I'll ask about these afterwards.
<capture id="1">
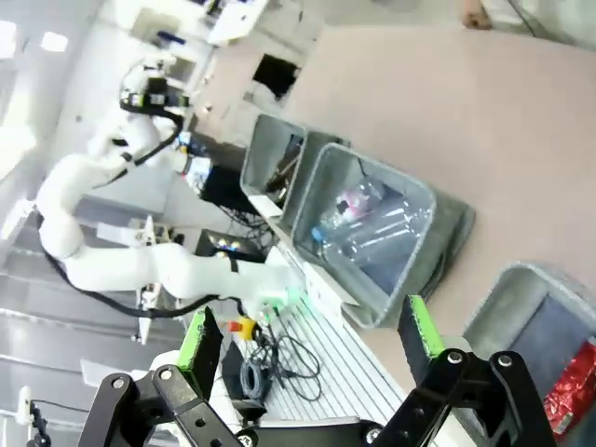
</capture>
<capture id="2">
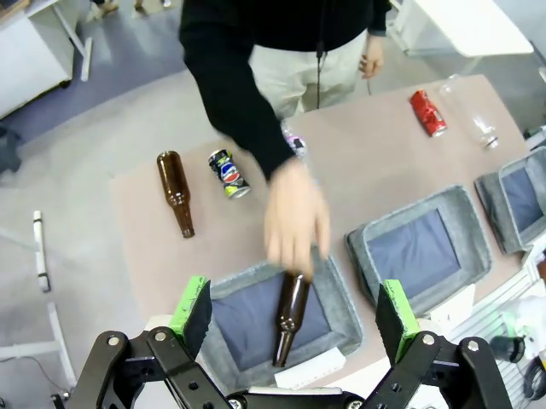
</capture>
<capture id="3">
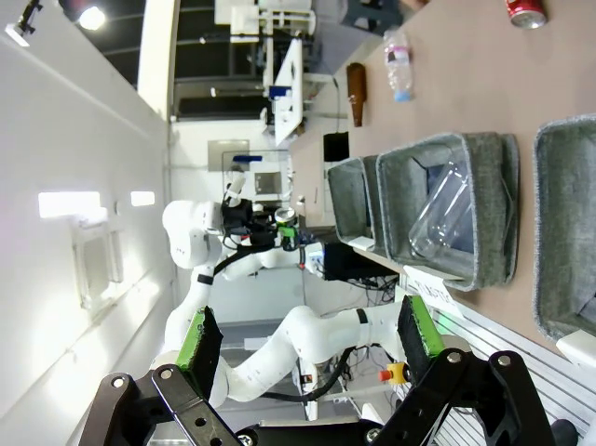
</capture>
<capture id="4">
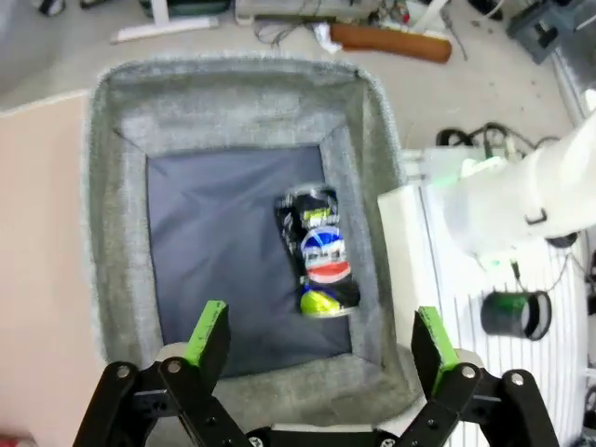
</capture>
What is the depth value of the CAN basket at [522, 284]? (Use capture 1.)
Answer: Maybe 33.2 cm.
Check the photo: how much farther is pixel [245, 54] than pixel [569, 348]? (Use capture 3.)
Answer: Something like 547.5 cm.
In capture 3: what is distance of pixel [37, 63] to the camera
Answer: Somewhere near 166.7 cm.
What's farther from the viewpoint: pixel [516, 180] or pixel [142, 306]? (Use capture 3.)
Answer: Pixel [142, 306] is the farther one.
